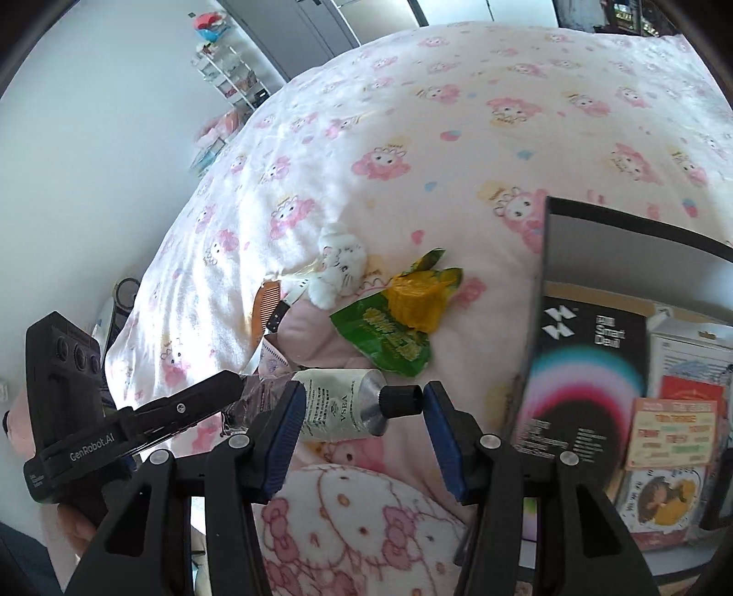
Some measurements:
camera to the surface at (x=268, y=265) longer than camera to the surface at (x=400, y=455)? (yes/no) yes
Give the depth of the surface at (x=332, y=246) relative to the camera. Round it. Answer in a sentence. The photo places the surface at (x=332, y=246) at a depth of 32 cm.
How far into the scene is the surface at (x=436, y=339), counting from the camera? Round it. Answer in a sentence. From the lens, the surface at (x=436, y=339) is about 25 cm away.
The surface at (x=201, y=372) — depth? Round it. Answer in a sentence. The estimated depth of the surface at (x=201, y=372) from the camera is 36 cm.
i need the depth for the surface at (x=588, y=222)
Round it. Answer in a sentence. The distance between the lens and the surface at (x=588, y=222) is 15 cm.
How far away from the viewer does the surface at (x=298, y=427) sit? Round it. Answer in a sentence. The distance between the lens and the surface at (x=298, y=427) is 10 cm.
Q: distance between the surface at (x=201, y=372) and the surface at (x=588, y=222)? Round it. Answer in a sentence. The direct distance between the surface at (x=201, y=372) and the surface at (x=588, y=222) works out to 47 cm.
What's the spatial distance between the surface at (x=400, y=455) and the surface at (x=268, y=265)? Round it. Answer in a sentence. The Euclidean distance from the surface at (x=400, y=455) to the surface at (x=268, y=265) measures 30 cm.
